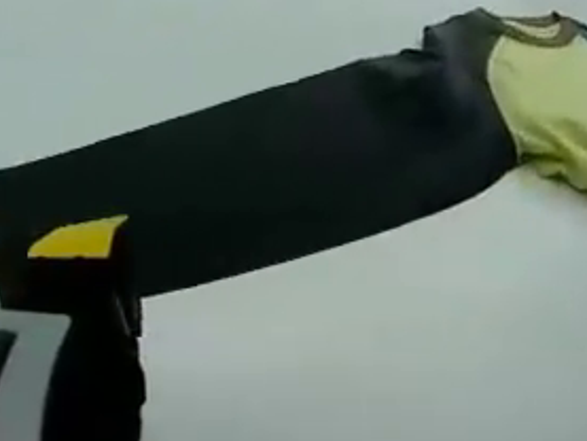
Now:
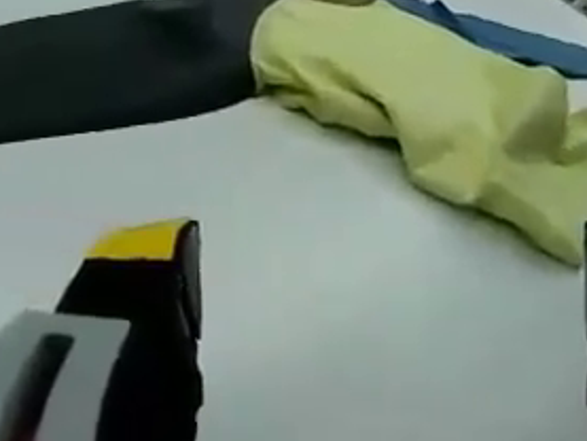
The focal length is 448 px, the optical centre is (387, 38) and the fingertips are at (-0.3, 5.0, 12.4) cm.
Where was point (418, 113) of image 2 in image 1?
out of view
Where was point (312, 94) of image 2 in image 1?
[571, 161]
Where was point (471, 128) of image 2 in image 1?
out of view
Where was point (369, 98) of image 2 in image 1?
out of view
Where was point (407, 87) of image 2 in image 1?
out of view
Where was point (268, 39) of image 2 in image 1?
[515, 103]
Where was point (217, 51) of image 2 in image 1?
[471, 120]
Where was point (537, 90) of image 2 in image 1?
out of view
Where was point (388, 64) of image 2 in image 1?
out of view
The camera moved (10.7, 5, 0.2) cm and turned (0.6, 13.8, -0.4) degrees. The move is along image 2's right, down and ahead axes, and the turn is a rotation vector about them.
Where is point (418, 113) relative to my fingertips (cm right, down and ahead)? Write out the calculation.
Same point in image 1: out of view, so can't triangulate
Estimated depth ≈ 30.9 cm
Right of the camera = (x − centre x) × depth / focal length = (418 − 387) × 30.9 / 448 = 2.1 cm
Down from the camera = (y − centre y) × depth / focal length = (113 − 38) × 30.9 / 448 = 5.2 cm
From the fingertips = (right, down, depth) − fingertips = (2.1, 5.2, 30.9) − (-0.3, 5.0, 12.4) = (2.4, 0.2, 18.5) cm
Between the fingers? no
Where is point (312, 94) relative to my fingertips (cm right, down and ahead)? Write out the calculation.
Same point in image 1: (571, 161)
Lens distortion: too large to triangulate
Estimated depth ≈ 30.0 cm
Right of the camera = (x − centre x) × depth / focal length = (312 − 387) × 30.0 / 448 = -5.0 cm
Down from the camera = (y − centre y) × depth / focal length = (94 − 38) × 30.0 / 448 = 3.8 cm
From the fingertips = (right, down, depth) − fingertips = (-5.0, 3.8, 30.0) − (-0.3, 5.0, 12.4) = (-4.7, -1.2, 17.6) cm
Between the fingers? no
